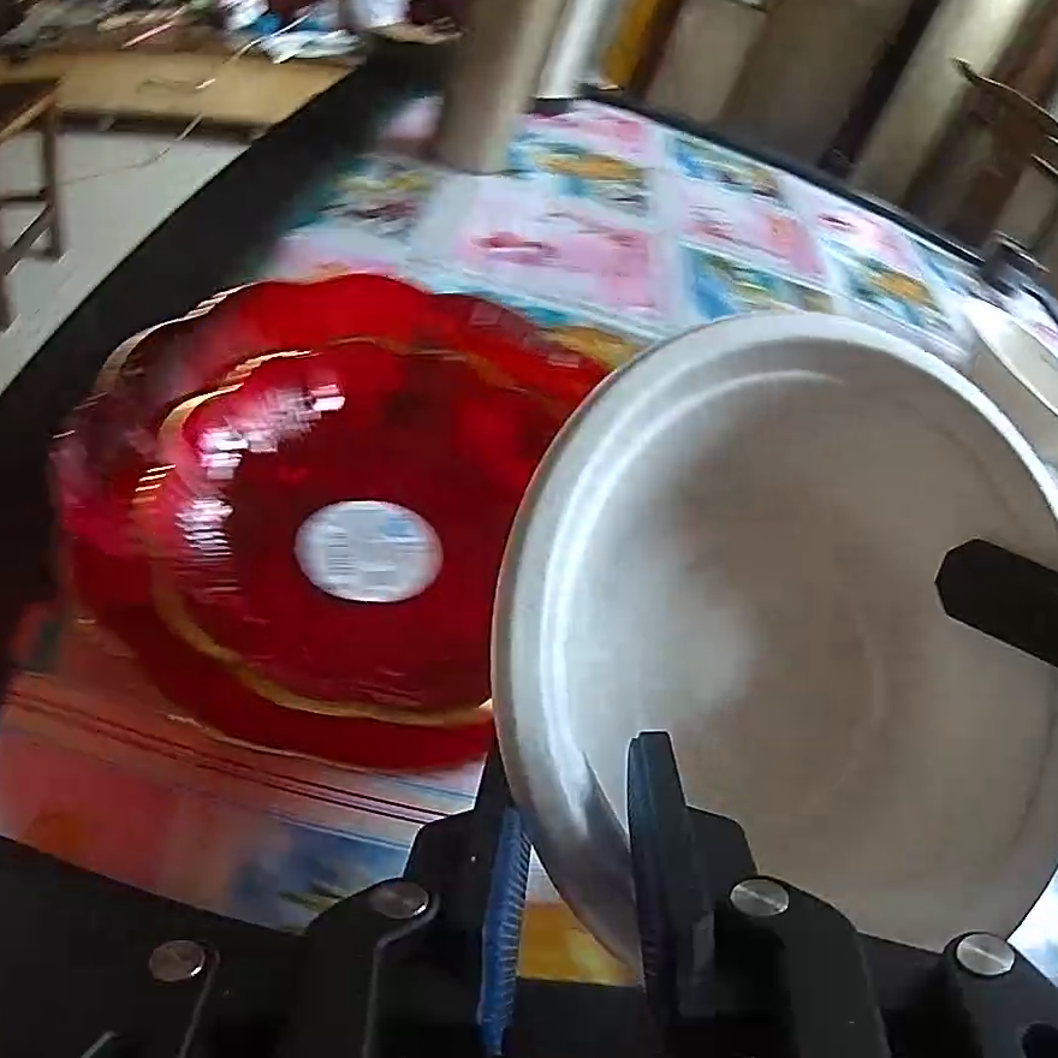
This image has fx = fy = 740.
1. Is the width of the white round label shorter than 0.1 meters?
Yes
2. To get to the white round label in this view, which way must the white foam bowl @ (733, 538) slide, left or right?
Left
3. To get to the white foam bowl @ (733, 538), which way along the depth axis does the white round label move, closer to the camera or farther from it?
Closer
